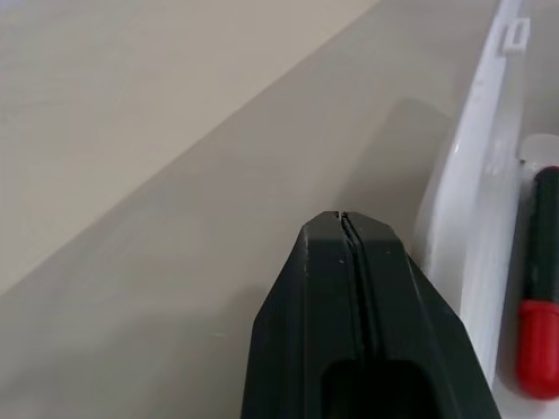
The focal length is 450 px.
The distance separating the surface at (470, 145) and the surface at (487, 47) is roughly 2 inches.
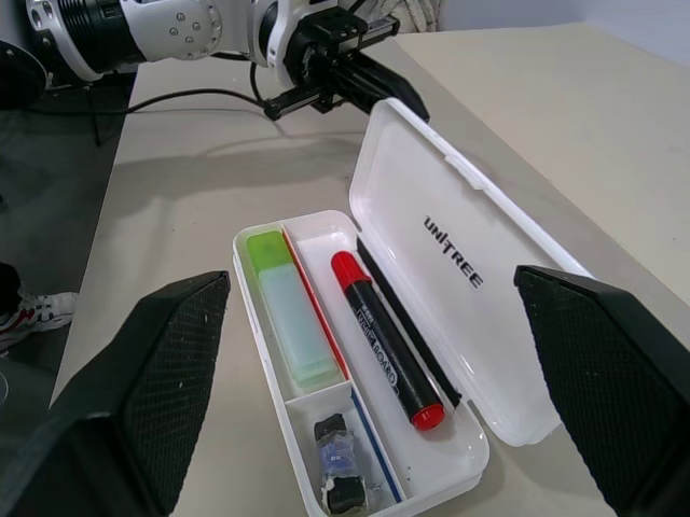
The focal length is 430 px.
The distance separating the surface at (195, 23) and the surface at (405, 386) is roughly 11 inches.
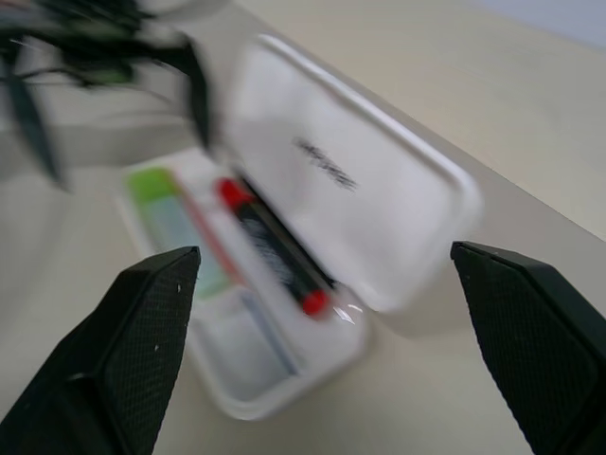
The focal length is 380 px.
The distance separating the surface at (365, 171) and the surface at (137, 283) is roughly 6 inches.
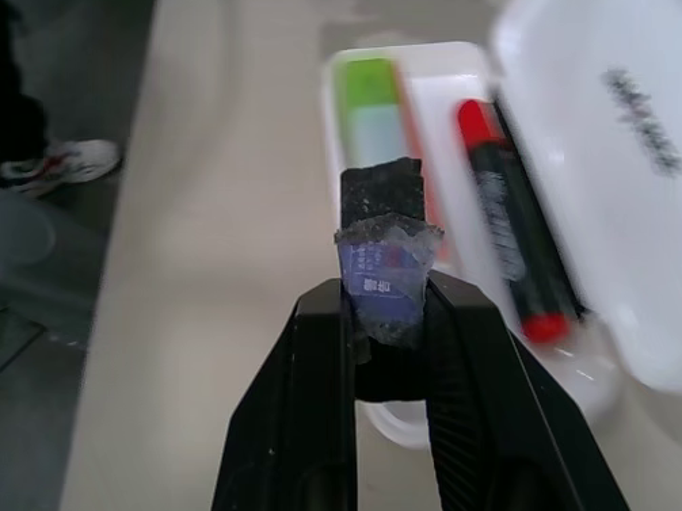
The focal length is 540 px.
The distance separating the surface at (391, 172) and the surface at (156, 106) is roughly 9 inches.
